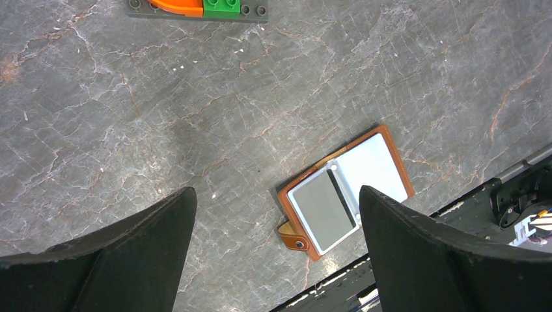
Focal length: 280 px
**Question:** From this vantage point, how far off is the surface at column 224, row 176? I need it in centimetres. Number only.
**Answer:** 29.6

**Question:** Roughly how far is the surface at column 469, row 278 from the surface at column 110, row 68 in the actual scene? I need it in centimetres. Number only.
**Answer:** 29.1

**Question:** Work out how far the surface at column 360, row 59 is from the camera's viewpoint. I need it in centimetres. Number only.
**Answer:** 32.5

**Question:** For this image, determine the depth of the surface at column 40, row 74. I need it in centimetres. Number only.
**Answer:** 23.6

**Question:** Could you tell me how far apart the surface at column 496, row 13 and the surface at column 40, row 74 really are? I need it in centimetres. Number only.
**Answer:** 52.9

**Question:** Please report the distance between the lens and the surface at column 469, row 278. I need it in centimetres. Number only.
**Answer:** 6.2

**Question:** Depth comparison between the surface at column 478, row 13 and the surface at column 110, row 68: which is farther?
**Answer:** surface at column 478, row 13

